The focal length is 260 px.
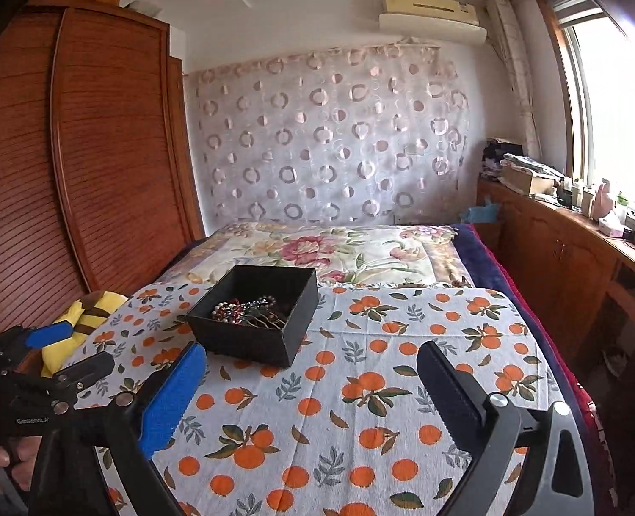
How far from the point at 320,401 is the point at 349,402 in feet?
0.09

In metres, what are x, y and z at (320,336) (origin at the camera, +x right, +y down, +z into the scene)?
(0.004, 0.095, 0.307)

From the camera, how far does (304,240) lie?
1.33m

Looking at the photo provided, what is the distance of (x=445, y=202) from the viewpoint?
6.397 ft

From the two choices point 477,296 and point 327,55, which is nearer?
point 477,296

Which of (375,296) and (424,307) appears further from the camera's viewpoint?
(375,296)

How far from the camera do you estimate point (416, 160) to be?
6.165ft

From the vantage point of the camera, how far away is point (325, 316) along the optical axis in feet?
1.12

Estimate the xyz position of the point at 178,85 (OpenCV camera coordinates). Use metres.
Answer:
(-1.191, -1.524, 1.662)

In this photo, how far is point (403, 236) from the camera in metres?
1.27

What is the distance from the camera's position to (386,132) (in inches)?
72.05

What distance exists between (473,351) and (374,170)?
76.28 inches

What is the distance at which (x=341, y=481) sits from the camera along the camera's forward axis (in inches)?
5.74

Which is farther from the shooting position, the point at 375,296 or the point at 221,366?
the point at 375,296

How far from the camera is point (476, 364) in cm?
23.2

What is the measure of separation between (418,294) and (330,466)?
0.27m

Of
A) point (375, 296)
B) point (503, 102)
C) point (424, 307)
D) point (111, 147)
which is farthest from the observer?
point (503, 102)

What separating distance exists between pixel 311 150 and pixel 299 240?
3.311 feet

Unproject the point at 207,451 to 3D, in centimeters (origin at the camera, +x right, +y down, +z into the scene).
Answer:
(-9.8, 17.1, 17.0)

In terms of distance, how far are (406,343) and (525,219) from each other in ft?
5.07

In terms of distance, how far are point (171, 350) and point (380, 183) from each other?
200.6 centimetres

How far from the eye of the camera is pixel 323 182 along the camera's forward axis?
2.08 metres

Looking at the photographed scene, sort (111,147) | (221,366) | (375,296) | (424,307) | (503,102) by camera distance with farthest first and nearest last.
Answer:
1. (503,102)
2. (111,147)
3. (375,296)
4. (424,307)
5. (221,366)
